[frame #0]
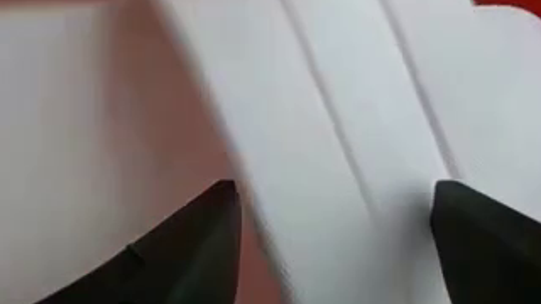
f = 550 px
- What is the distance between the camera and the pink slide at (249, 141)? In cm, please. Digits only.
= 10.1
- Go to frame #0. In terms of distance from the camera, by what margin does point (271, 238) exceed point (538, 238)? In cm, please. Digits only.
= 2.2
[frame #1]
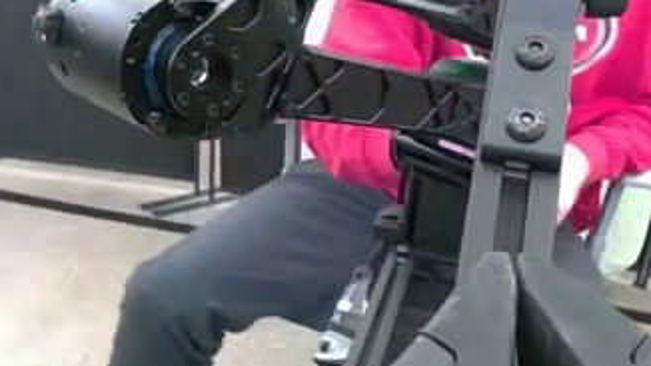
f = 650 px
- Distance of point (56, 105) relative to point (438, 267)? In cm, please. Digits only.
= 252.0
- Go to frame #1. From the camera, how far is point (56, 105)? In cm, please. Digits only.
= 270.8
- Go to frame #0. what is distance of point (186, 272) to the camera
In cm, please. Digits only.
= 6.9
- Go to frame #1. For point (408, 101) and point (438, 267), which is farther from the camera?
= point (438, 267)
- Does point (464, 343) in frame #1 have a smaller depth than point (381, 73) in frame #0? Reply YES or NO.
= YES.
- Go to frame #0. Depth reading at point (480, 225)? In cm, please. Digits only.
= 8.4
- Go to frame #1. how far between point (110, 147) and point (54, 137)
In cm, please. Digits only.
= 23.0
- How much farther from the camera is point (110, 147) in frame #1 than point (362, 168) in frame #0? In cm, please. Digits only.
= 260.9
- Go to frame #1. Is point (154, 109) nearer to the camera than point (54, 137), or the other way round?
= point (154, 109)
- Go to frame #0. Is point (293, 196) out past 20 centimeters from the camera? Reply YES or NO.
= NO.
